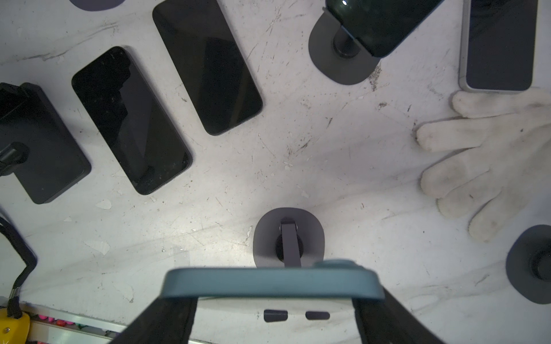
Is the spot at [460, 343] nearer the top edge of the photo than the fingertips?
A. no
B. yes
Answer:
A. no
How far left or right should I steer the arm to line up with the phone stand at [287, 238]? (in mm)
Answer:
right: 15 millimetres
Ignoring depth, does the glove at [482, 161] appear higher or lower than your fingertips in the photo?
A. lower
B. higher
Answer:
B. higher
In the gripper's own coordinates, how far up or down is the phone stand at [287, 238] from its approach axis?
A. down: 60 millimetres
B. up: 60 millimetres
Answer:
A. down: 60 millimetres
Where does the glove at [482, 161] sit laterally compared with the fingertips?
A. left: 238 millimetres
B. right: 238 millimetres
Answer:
B. right: 238 millimetres
